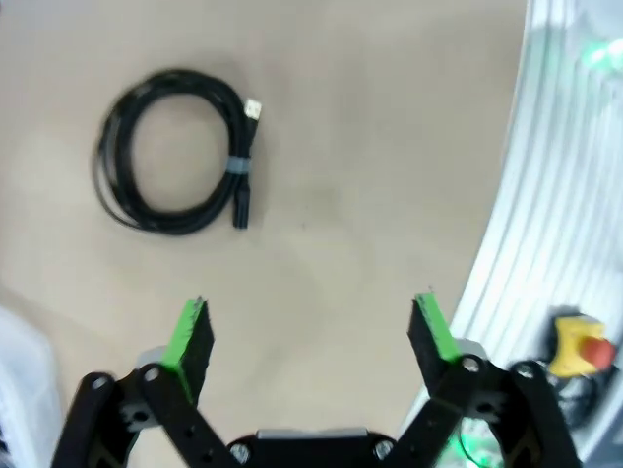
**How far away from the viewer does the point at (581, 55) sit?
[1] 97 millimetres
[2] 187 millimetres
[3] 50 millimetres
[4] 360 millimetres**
4

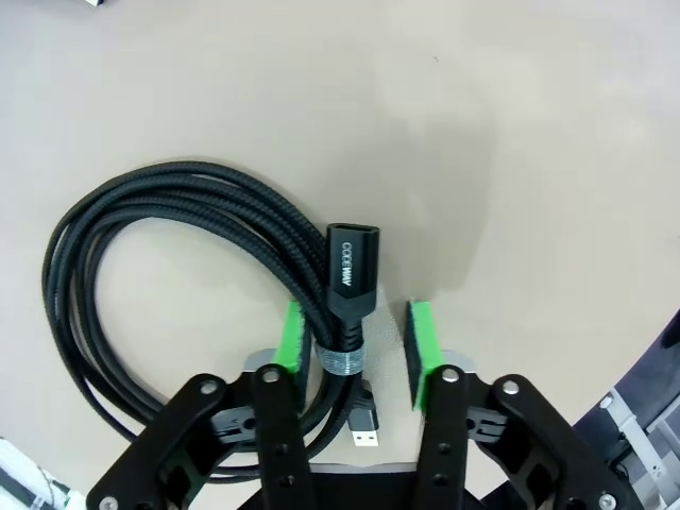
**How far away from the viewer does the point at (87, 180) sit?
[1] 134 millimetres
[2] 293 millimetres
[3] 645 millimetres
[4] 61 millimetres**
1

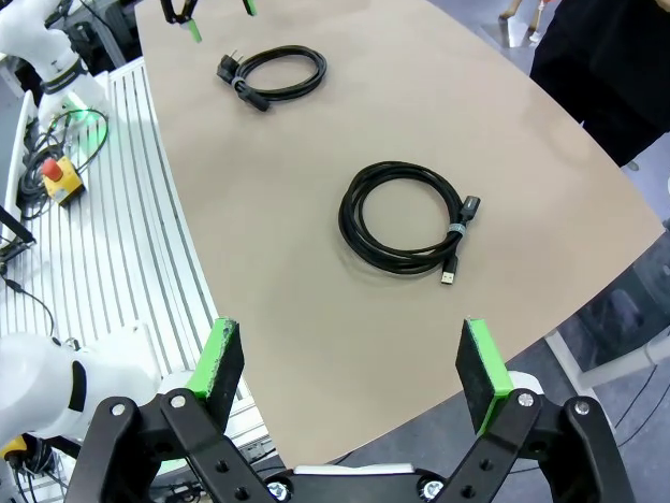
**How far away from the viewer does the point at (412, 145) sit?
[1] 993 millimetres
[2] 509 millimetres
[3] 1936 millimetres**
2

